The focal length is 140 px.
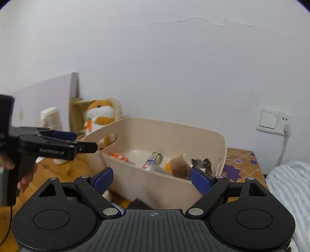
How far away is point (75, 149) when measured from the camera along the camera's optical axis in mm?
200

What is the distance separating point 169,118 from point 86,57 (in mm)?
472

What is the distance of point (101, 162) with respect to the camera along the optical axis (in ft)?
0.875

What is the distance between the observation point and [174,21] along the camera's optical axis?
382mm

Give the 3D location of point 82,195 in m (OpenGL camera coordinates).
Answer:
(-0.041, -0.033, -0.070)

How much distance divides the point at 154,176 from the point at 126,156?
0.864 ft

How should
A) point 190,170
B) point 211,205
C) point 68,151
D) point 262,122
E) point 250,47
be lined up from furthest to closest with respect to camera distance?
point 262,122
point 250,47
point 190,170
point 68,151
point 211,205

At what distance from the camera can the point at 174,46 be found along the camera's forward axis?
0.426 meters

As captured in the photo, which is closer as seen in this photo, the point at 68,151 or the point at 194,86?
the point at 68,151

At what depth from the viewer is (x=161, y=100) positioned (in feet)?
1.715

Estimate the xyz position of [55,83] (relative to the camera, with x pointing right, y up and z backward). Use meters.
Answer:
(-0.536, 0.285, -0.606)

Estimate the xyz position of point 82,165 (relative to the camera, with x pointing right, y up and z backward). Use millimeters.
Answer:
(-227, -92, -409)

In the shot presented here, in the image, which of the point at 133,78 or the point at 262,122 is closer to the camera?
the point at 262,122

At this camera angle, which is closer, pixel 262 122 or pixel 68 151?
pixel 68 151

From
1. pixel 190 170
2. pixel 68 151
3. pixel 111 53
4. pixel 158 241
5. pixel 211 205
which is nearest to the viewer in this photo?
pixel 158 241

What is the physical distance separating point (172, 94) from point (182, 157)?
0.270 m

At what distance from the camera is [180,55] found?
0.433 metres

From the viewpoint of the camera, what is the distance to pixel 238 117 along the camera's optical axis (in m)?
0.449

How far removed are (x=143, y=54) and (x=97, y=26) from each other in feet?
0.933

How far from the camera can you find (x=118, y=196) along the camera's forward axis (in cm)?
30.4

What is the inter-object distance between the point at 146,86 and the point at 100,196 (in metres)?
0.501

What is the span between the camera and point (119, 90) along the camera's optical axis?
561 millimetres

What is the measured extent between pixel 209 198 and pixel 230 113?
467mm
